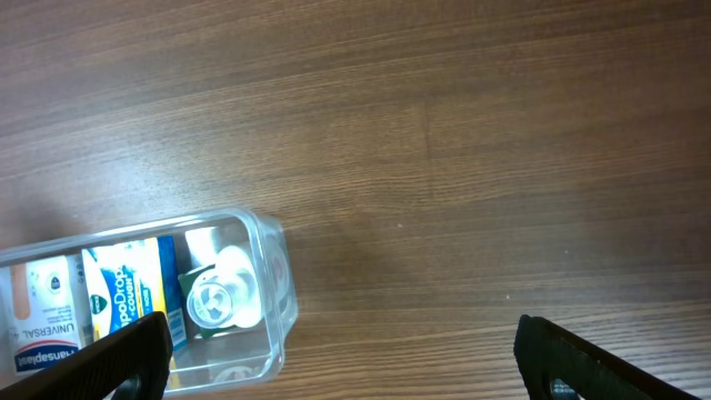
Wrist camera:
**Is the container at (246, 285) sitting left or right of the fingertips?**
left

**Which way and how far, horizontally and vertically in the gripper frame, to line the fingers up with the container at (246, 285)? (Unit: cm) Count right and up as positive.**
-9.5, -12.9

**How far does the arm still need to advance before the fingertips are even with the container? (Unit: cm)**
18.4

